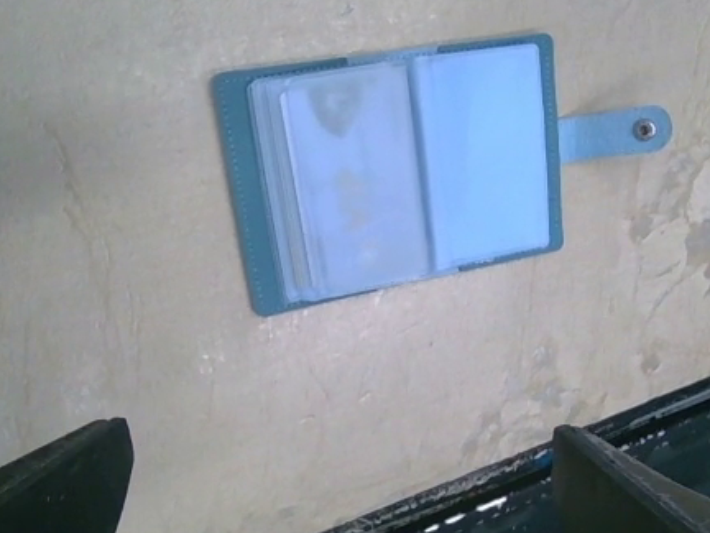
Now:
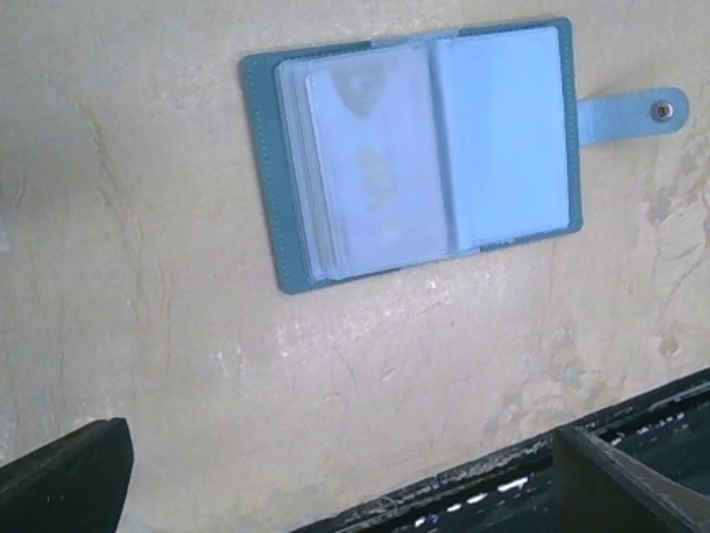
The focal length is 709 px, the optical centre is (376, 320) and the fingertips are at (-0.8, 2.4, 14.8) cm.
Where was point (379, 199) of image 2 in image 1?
[356, 219]
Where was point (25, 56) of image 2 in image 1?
out of view
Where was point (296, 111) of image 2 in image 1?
[270, 130]
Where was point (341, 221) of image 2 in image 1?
[316, 241]
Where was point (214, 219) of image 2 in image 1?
[185, 240]
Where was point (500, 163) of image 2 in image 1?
[479, 182]
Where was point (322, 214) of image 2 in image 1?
[298, 235]
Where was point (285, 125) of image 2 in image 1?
[258, 144]
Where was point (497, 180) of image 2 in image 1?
[475, 199]
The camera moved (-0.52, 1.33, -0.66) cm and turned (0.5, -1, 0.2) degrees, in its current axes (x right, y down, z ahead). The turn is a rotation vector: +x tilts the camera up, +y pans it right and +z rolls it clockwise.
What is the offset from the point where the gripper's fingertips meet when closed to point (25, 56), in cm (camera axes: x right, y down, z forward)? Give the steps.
Match in image 1: out of view, so can't triangulate
Estimated depth ≈ 27.0 cm
Right of the camera = (x - centre x) · depth / focal length = (25 - 376) · 27.0 / 709 = -13.4 cm
Down from the camera = (y - centre y) · depth / focal length = (56 - 320) · 27.0 / 709 = -10.1 cm
From the fingertips = (right, down, depth) - fingertips = (-13.4, -10.1, 27.0) - (-0.8, 2.4, 14.8) = (-12.6, -12.5, 12.2) cm
Between the fingers? no
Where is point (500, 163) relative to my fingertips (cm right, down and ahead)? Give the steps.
Match in image 1: (479, 182)
Lens distortion: small
Corrected for the turn = (479, 182) rotated by (-0.5, 1, -0.2) degrees = (491, 188)
Parallax in y = 188 - 163 = 25 px
Pixels from centre = 188 - 320 = -132 px
Depth = (focal length · move down - pixels from centre · move ahead) / parallax = (709 · 1.33 - (-132) · (-0.66)) / 25 = (942.97 - 87.12) / 25 = 855.85 / 25 = 34.2 cm
Right of the camera = (x - centre x) · depth / focal length = (500 - 376) · 34.2 / 709 = 6.0 cm
Down from the camera = (y - centre y) · depth / focal length = (163 - 320) · 34.2 / 709 = -7.6 cm
From the fingertips = (right, down, depth) - fingertips = (6.0, -7.6, 34.2) - (-0.8, 2.4, 14.8) = (6.8, -10.0, 19.4) cm
Between the fingers? no
